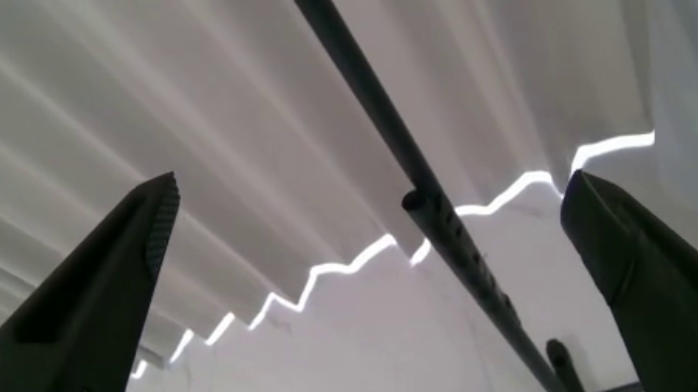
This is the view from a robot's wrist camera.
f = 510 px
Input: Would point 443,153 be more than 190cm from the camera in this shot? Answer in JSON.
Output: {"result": false}
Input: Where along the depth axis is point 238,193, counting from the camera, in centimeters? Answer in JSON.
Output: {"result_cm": 124.7}
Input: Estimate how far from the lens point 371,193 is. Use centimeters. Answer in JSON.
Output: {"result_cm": 127.2}
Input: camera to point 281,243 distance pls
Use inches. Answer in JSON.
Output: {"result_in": 54.2}
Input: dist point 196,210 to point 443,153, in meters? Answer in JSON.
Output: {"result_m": 0.631}
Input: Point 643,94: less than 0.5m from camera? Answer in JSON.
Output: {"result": false}
